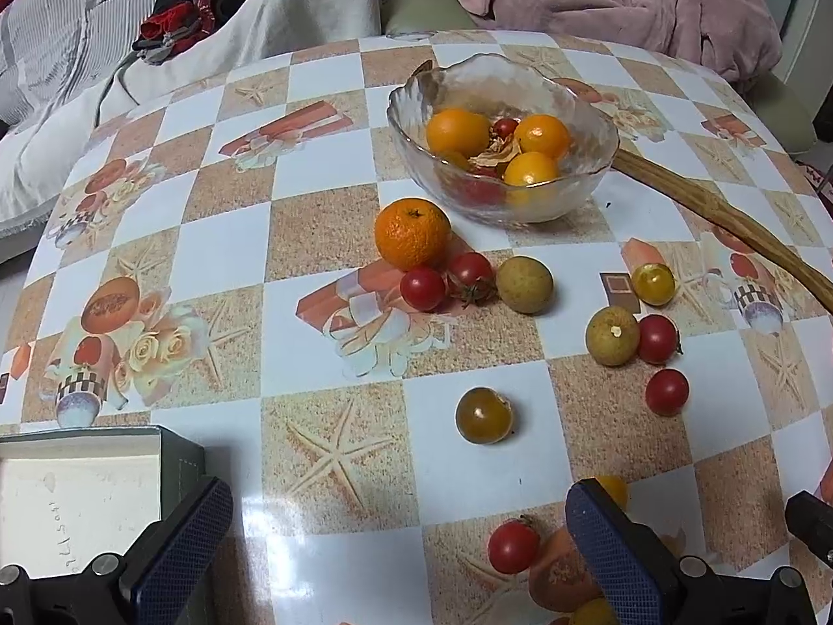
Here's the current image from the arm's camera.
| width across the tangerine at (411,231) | 37 millimetres |
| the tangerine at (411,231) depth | 175 millimetres |
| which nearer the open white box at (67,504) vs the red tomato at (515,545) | the red tomato |
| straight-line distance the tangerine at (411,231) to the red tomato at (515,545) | 138 millimetres |
